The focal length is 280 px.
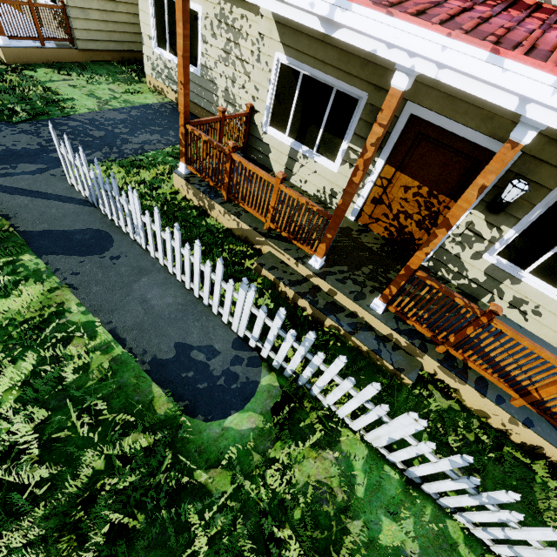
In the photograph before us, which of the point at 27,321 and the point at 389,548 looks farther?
the point at 27,321

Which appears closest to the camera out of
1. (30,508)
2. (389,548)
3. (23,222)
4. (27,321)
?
(30,508)

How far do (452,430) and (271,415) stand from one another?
7.85ft

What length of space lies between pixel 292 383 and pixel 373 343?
4.45 ft

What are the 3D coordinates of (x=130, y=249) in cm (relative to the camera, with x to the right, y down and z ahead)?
(-246, -48, 462)

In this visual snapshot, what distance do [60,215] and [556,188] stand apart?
297 inches

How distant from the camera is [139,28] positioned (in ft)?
31.9

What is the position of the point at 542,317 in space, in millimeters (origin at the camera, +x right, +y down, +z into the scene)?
(4394, 644, 4633)

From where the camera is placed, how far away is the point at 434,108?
163 inches

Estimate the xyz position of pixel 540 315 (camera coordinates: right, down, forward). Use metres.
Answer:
(4.36, 0.62, 4.64)

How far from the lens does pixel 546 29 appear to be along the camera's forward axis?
2.52 m

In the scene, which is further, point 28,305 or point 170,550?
point 28,305

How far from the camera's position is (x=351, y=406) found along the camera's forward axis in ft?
10.7

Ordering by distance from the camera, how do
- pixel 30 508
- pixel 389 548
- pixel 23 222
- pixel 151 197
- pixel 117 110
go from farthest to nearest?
pixel 117 110
pixel 151 197
pixel 23 222
pixel 389 548
pixel 30 508

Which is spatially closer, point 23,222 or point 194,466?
point 194,466

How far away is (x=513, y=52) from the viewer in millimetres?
2096

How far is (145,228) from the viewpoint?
501 cm

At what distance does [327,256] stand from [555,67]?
3.32 meters

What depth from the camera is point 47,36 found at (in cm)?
882

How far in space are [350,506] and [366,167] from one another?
3857mm

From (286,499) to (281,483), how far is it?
15 centimetres

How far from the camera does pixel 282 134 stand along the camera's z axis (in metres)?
5.92

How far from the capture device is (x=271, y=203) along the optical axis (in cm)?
460
